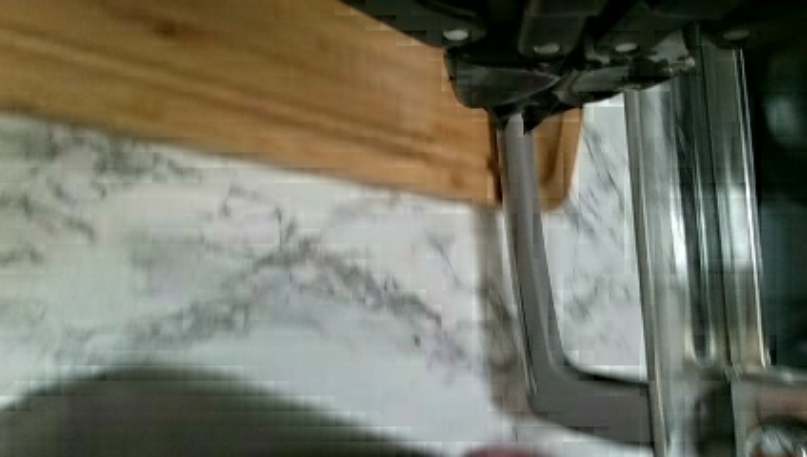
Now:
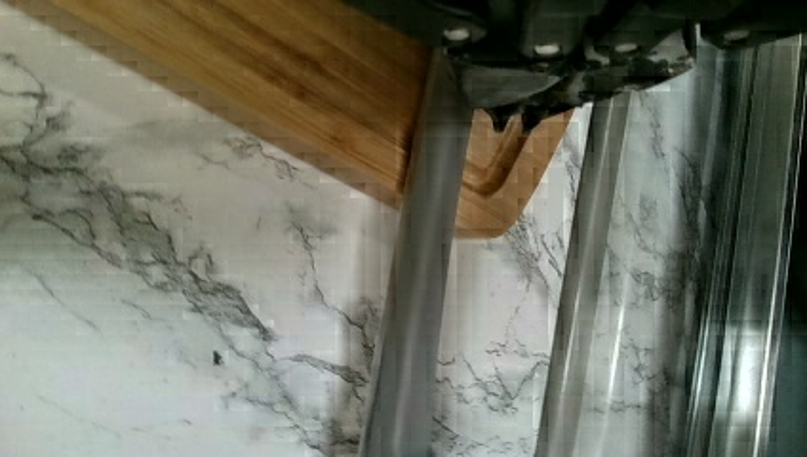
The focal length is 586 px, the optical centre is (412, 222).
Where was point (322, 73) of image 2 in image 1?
[432, 141]
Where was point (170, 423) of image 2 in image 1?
[403, 387]
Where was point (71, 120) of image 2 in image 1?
[298, 222]
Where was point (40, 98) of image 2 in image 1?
[279, 215]
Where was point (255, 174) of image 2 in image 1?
[402, 217]
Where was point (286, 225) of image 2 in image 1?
[428, 245]
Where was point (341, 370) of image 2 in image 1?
[484, 325]
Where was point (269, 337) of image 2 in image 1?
[439, 319]
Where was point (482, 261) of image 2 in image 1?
[546, 224]
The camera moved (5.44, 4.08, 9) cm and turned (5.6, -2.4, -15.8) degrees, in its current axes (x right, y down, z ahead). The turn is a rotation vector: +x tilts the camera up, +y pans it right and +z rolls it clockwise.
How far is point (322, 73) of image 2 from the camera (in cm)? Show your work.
Match in image 1: (432, 141)
Lens distortion: small
Without the rotation = (432, 141) rotated by (-5.6, 2.4, 15.8) degrees = (469, 210)
Shift in x = 469 − 322 = 147 px
Pixels from centre = 469 − 412 = 57 px
Depth = (focal length × move right − pixels from centre × move ahead) / shift = (586 × 5.44 − 57 × 9) / 147 = (3187.84 − 513) / 147 = 2674.84 / 147 = 18.2 cm
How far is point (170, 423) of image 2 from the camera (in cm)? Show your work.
Match in image 1: (403, 387)
Lens distortion: small
Without the rotation = (403, 387) rotated by (-5.6, 2.4, 15.8) degrees = (373, 444)
Shift in x = 373 − 170 = 203 px
Pixels from centre = 373 − 412 = -39 px
Depth = (focal length × move right − pixels from centre × move ahead) / shift = (586 × 5.44 − (-39) × 9) / 203 = (3187.84 − (-351)) / 203 = 3538.84 / 203 = 17.4 cm
